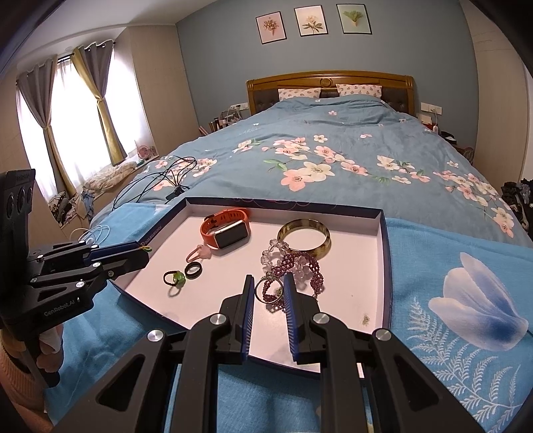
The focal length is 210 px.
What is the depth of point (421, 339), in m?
0.119
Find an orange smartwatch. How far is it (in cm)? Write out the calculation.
Position in the image: (223, 229)
Opposite edges: (202, 236), (248, 220)
Span in pixels = √((248 - 202)² + (236 - 220)²) = 49 px
Physical span ≈ 6.1 cm
Depth = focal length × physical span / span in pixels = 210 × 6.1 / 49 = 26.1 cm
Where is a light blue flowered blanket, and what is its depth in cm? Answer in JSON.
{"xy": [350, 151], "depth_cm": 70.1}
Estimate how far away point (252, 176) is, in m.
0.522
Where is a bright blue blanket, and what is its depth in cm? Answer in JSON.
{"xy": [291, 402], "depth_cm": 11.0}
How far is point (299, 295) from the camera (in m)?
0.096
